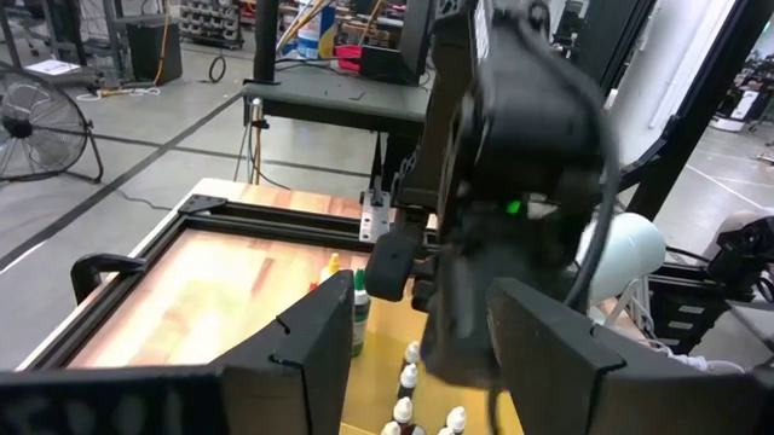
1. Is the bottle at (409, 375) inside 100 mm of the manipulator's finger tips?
no
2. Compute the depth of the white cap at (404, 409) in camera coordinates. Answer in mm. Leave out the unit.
375
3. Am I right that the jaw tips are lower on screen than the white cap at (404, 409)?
no
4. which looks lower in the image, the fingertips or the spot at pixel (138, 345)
the spot at pixel (138, 345)
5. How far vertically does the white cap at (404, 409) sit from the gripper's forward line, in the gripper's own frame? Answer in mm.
down by 242
